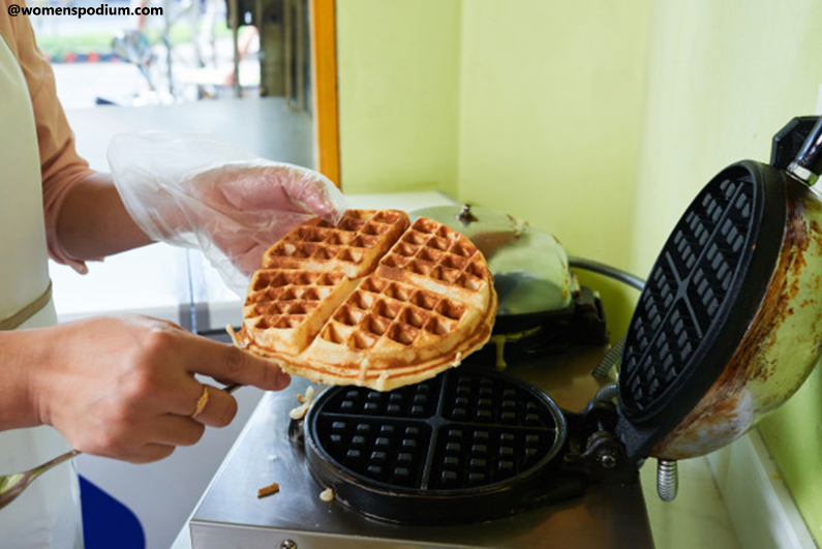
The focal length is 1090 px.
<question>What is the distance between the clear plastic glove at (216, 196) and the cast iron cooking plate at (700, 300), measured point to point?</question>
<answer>approx. 40.2 cm</answer>
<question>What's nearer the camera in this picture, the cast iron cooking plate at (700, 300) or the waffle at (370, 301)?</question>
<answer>the cast iron cooking plate</answer>
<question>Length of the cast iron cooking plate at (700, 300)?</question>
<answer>approx. 19.2 cm</answer>
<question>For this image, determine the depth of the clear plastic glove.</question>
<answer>approx. 87.9 cm</answer>
